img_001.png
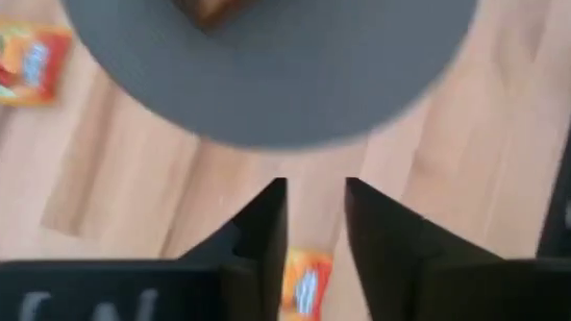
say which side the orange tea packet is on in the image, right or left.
Left.
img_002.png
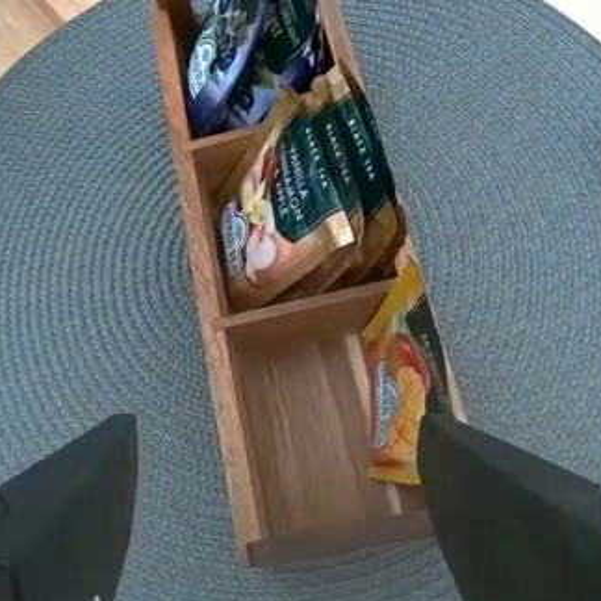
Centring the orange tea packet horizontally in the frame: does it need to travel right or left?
Left.
